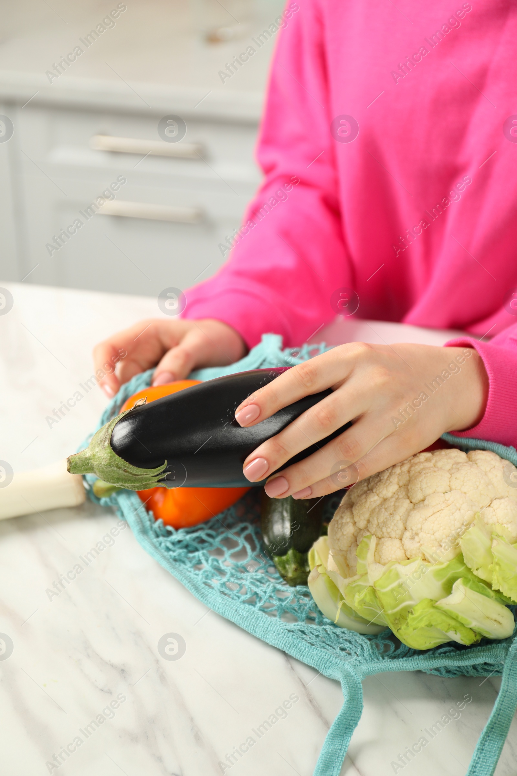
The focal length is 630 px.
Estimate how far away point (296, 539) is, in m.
0.59
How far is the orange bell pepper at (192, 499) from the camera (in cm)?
61.9
